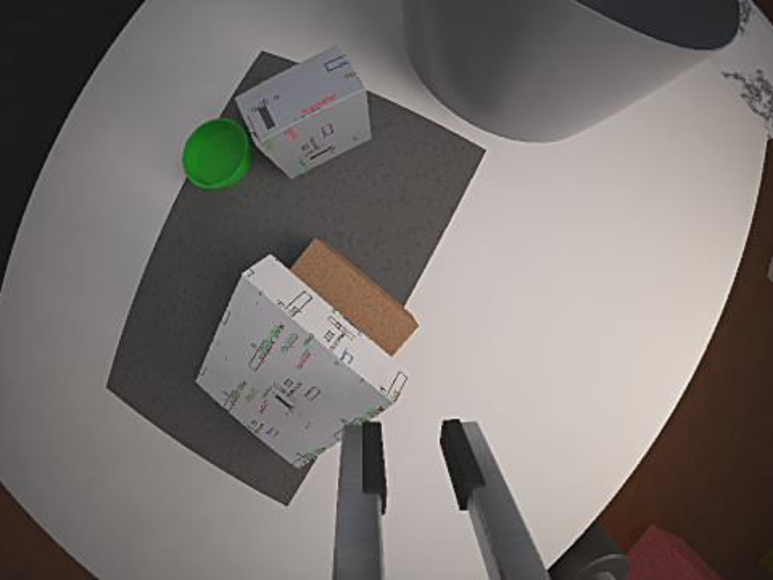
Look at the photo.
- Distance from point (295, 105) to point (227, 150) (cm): 11.5
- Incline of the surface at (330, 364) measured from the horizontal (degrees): 31
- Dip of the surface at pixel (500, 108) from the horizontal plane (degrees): 87
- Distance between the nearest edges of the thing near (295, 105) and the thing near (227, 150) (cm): 1.6
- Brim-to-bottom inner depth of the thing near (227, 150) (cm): 1.6
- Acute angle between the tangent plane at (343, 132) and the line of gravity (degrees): 0
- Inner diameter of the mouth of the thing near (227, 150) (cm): 5.4
